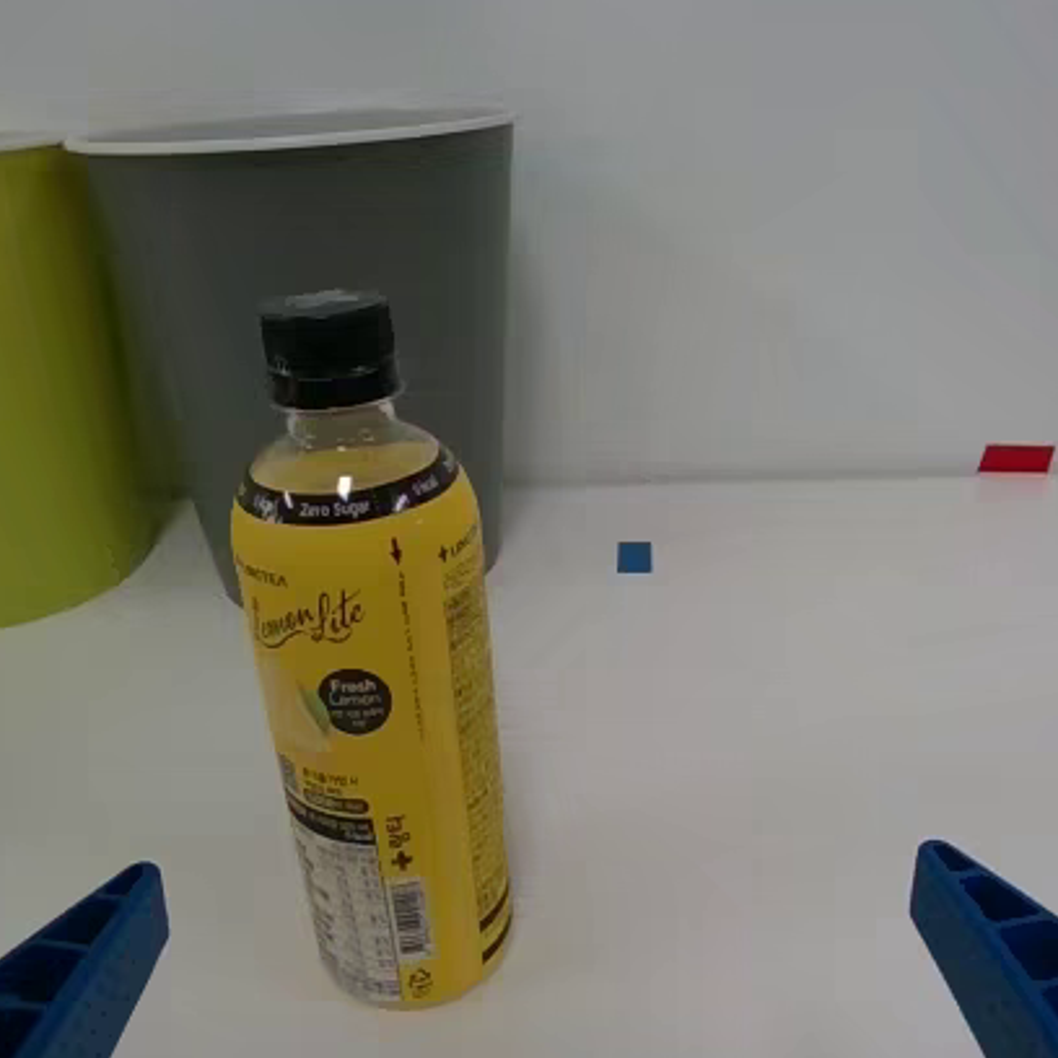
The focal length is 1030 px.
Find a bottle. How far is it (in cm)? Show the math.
Location: (369, 667)
Opposite edges: (255, 661), (487, 638)
Apparent size = sqrt((487 - 255)^2 + (661 - 638)^2) = 233 px
True size: about 5.9 cm
Distance from the camera = focal length * true size / apparent size = 1030 * 5.9 / 233 = 26.1 cm
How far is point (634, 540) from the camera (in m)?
0.59
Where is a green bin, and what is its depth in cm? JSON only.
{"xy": [14, 379], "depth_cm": 47.7}
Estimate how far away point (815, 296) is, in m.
0.60
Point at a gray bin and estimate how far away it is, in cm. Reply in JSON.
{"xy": [455, 250], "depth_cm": 44.5}
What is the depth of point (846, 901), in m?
0.34
